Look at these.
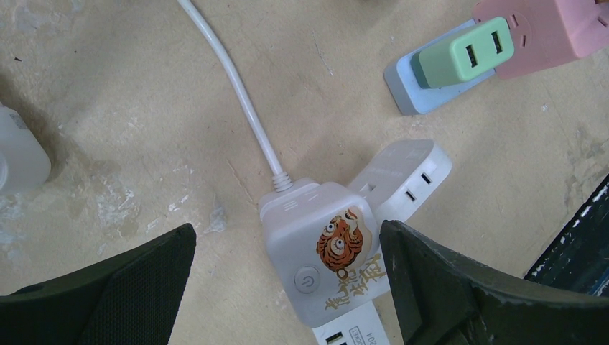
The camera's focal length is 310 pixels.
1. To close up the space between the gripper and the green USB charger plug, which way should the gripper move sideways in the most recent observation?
Right.
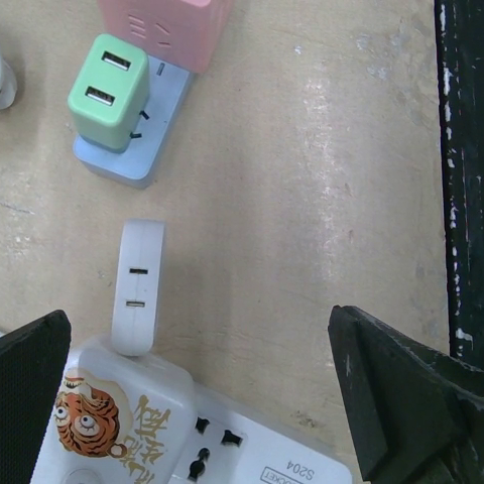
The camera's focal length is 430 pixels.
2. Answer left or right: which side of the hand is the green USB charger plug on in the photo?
Left.
